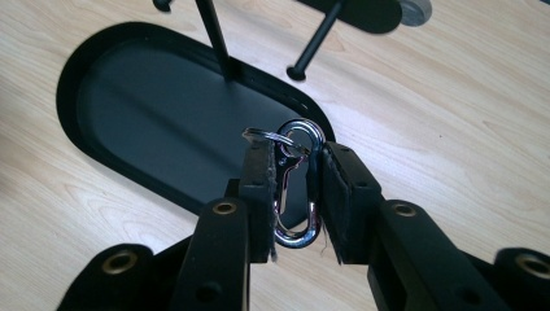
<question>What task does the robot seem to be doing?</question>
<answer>It seems to be moving a shiny metal clip to or from a black stand with a tray base.</answer>
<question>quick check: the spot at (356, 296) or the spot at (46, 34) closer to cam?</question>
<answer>spot at (356, 296)</answer>
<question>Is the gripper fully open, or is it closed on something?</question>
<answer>Closed on something</answer>
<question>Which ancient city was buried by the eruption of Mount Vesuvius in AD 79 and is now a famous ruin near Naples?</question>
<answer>The city was Pompeii.</answer>
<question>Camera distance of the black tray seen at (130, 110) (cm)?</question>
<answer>30.6</answer>
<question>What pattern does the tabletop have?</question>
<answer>Light wood grain</answer>
